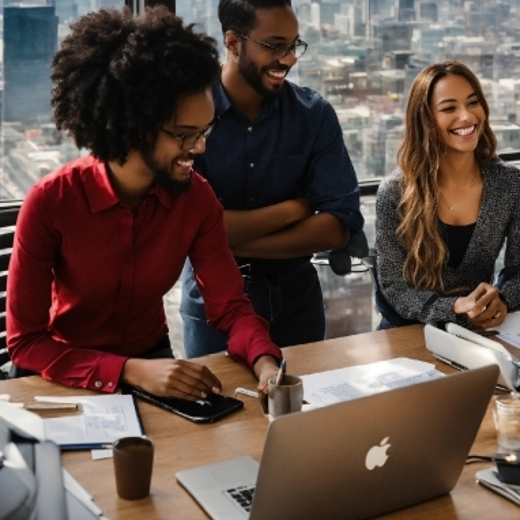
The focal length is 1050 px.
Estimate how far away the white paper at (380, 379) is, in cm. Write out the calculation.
Edges: (303, 392), (435, 366)
Real size ≈ 28.7 cm
Apparent size = √((435 - 303)² + (392 - 366)²) = 135 px
Distance = focal length × real size / apparent size = 1050 × 28.7 / 135 = 223.2 cm
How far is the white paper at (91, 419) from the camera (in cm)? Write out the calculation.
Edges: (43, 424), (140, 420)
Real size ≈ 18.4 cm
Apparent size = √((140 - 43)² + (424 - 420)²) = 97 px
Distance = focal length × real size / apparent size = 1050 × 18.4 / 97 = 199.2 cm
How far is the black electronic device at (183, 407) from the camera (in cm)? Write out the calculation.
Edges: (124, 392), (241, 401)
Real size ≈ 23.1 cm
Apparent size = √((241 - 124)² + (401 - 392)²) = 117 px
Distance = focal length × real size / apparent size = 1050 × 23.1 / 117 = 207.3 cm
